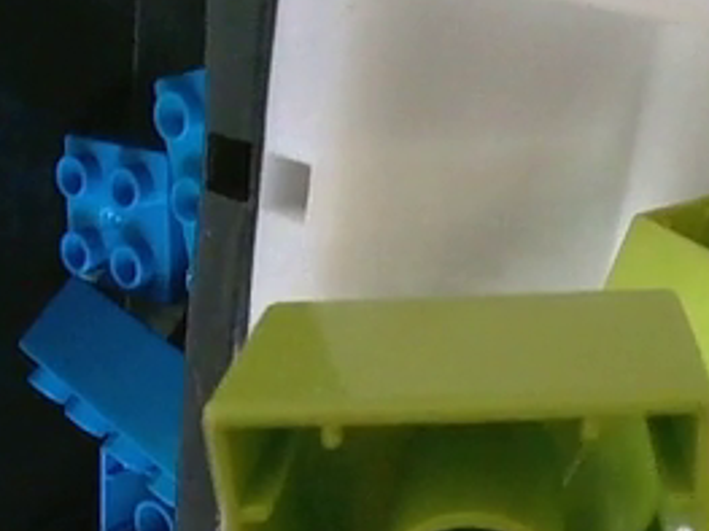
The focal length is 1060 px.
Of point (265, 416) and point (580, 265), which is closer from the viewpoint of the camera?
point (265, 416)

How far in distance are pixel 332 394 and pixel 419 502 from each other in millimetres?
13

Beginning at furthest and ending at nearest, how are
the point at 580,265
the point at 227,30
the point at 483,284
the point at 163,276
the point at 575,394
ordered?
the point at 163,276 > the point at 580,265 > the point at 483,284 > the point at 227,30 > the point at 575,394

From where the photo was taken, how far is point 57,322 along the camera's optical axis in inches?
9.05

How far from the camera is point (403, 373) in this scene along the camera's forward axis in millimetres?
75

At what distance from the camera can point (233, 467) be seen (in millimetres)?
73

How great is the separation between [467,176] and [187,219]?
0.295 feet

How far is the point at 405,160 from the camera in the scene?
12.6 cm

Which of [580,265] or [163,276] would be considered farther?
[163,276]

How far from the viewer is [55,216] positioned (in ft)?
0.785

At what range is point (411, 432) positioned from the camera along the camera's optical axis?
3.37 inches

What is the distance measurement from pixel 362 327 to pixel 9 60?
0.160 m

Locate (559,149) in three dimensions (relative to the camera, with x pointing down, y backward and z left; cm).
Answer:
(-1.7, -15.3, -3.0)

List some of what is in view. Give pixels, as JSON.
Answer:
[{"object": "long lime brick", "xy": [473, 529]}, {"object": "white bin", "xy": [513, 17]}]

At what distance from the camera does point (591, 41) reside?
0.500 feet

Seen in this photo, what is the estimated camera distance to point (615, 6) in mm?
96

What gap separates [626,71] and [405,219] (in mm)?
56

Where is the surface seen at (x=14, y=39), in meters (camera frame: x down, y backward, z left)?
(-0.043, -0.221, 0.065)
